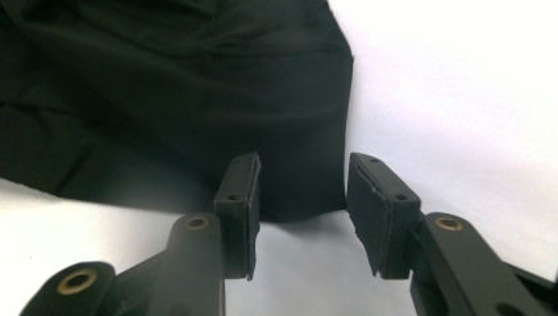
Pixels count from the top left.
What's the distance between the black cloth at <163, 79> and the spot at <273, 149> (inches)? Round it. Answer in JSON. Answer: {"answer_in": 3}
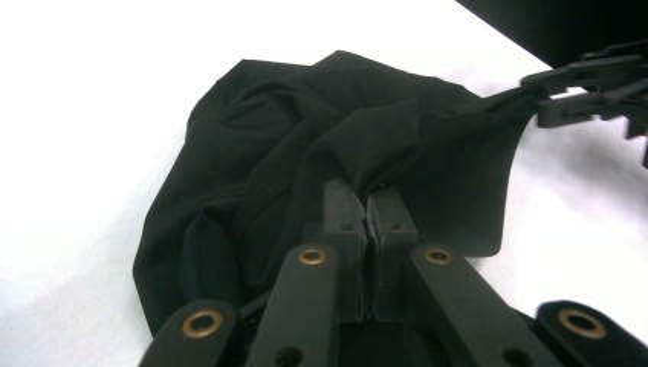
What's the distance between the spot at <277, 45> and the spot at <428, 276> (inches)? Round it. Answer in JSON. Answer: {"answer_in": 11}
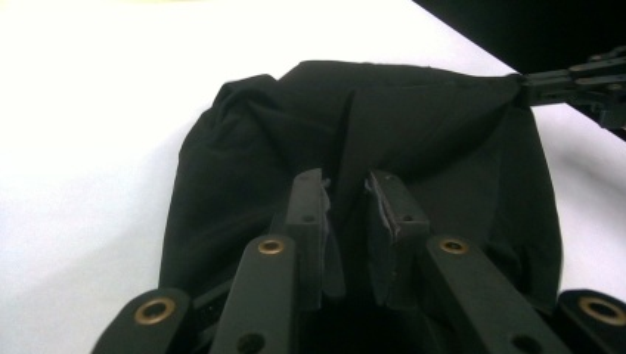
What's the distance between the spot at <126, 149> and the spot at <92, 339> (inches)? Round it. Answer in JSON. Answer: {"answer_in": 4}
